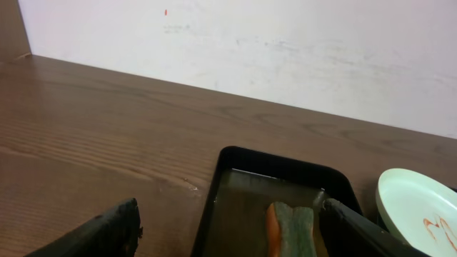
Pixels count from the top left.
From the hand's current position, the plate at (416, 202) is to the right.
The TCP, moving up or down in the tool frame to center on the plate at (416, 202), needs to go 17.4 cm down.
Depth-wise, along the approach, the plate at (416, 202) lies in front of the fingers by 18.7 cm.
